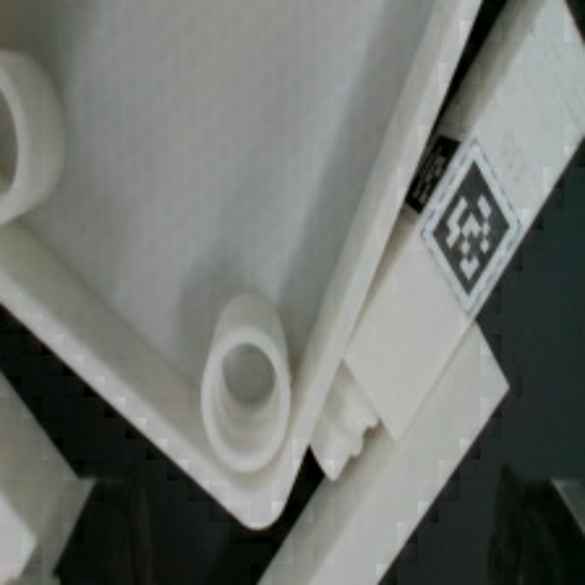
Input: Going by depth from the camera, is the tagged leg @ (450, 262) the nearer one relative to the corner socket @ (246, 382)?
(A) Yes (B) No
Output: A
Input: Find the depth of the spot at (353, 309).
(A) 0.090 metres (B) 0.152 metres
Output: B
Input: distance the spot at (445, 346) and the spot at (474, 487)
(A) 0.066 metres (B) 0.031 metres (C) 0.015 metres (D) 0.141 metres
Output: A
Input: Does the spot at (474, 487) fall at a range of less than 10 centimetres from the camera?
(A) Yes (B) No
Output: B
